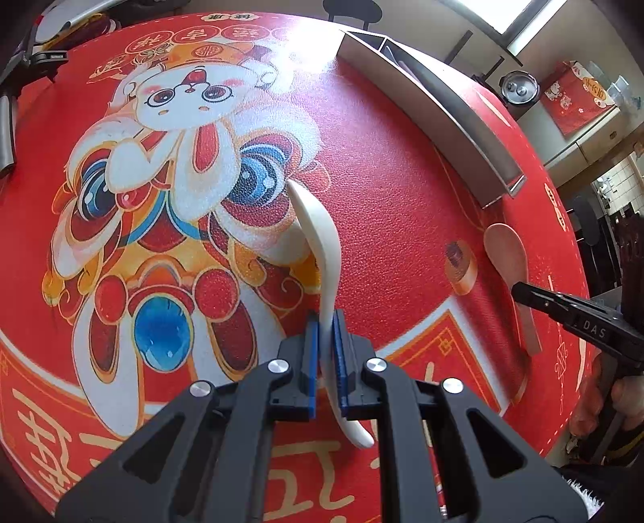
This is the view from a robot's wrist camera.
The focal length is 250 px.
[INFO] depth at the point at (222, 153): 150 millimetres
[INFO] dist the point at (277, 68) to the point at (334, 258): 227 millimetres
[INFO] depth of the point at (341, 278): 145 millimetres
